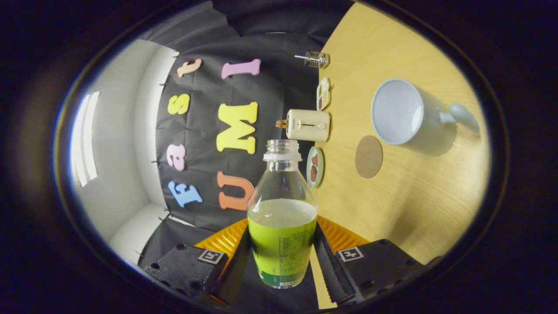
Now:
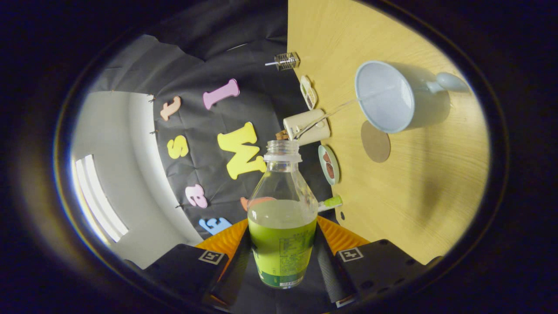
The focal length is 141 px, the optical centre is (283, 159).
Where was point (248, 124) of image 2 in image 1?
[254, 103]
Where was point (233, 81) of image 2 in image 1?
[257, 61]
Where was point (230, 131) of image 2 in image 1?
[234, 105]
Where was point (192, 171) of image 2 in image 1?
[182, 131]
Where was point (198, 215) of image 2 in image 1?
[170, 176]
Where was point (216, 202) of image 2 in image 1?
[192, 167]
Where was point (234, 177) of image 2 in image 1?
[220, 149]
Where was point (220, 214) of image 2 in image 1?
[192, 181]
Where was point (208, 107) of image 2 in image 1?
[223, 77]
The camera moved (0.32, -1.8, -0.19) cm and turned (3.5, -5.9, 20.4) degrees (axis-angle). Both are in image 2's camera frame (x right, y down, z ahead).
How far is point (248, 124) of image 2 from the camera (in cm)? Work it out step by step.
In image 1: (254, 103)
Lens distortion: too large to triangulate
Depth by eye ≈ 85.4 cm
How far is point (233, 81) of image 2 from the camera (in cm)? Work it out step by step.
In image 1: (257, 61)
Lens distortion: too large to triangulate
Depth by eye ≈ 78.4 cm
